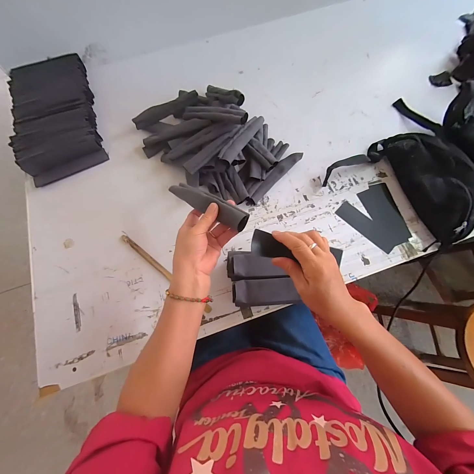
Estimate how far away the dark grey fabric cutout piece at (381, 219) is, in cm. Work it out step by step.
Endpoints: (357, 193), (392, 249)
Actual span ≈ 15.7 cm
Apparent span = √((392 - 357)² + (249 - 193)²) = 66 px
Focal length ≈ 220 px
Distance from the camera = focal length · actual span / apparent span = 220 · 15.7 / 66 = 52.3 cm
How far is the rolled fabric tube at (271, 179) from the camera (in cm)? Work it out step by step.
Endpoints: (297, 152), (247, 204)
Actual span ≈ 18.1 cm
Apparent span = √((297 - 247)² + (204 - 152)²) = 72 px
Distance from the camera = focal length · actual span / apparent span = 220 · 18.1 / 72 = 55.3 cm
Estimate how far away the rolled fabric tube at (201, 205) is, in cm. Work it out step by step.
Endpoints: (170, 185), (246, 225)
Actual span ≈ 15.0 cm
Apparent span = √((246 - 170)² + (225 - 185)²) = 86 px
Distance from the camera = focal length · actual span / apparent span = 220 · 15.0 / 86 = 38.4 cm
